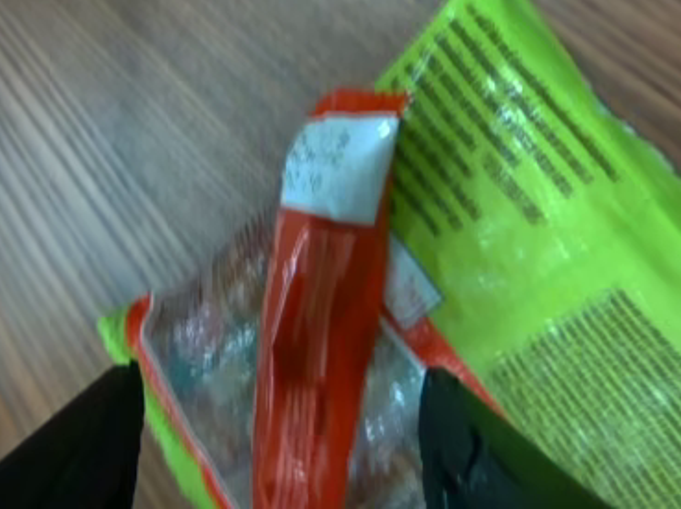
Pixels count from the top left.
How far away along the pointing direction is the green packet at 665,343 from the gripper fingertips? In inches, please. 1.1
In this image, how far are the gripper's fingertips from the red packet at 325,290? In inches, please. 1.7
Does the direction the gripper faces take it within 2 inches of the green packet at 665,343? no
